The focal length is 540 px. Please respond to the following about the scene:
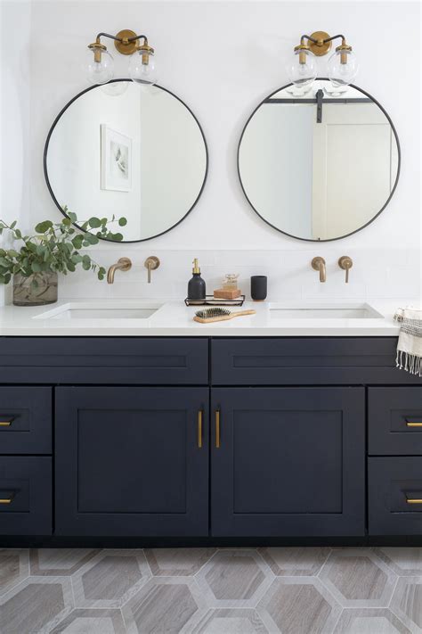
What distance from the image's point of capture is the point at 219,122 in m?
2.53

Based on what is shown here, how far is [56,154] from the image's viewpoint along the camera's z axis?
2527 millimetres

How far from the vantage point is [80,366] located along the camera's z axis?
188 centimetres

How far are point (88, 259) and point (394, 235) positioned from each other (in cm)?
143

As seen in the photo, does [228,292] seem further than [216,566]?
Yes

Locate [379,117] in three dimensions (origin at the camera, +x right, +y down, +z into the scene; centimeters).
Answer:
(78, -92, 249)

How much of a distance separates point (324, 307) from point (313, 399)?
699 mm

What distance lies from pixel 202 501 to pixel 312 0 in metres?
2.25

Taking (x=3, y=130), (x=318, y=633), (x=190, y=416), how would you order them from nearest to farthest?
(x=318, y=633) → (x=190, y=416) → (x=3, y=130)

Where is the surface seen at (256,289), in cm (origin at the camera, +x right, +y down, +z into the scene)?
(21, -13, 247)

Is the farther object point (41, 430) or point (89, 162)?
point (89, 162)

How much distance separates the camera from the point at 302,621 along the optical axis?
164cm

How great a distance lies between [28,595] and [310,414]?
3.66 feet

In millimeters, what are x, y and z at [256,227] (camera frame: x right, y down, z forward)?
(219, -426, 2568)

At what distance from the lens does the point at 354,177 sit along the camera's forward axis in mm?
2506

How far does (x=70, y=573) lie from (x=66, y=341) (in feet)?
2.67

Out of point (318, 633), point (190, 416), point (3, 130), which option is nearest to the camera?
point (318, 633)

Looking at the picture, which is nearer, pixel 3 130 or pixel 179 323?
pixel 179 323

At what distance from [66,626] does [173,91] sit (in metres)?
2.20

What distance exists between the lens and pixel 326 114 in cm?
248

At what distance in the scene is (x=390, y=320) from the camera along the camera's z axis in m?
1.98

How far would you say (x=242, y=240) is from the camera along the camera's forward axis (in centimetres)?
258

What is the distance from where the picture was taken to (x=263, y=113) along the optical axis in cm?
250
